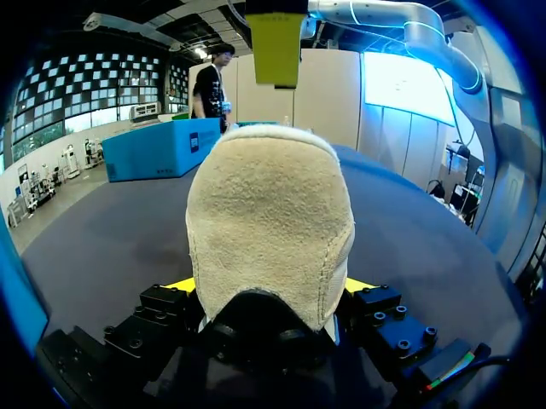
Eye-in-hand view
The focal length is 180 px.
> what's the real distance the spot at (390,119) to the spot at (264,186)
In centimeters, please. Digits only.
246.1
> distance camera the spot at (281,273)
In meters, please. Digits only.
0.065
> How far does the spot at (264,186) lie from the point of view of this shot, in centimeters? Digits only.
6.3
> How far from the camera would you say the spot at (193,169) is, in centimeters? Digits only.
45.3
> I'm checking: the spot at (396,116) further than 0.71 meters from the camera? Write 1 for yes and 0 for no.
1
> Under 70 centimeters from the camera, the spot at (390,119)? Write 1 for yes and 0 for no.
0
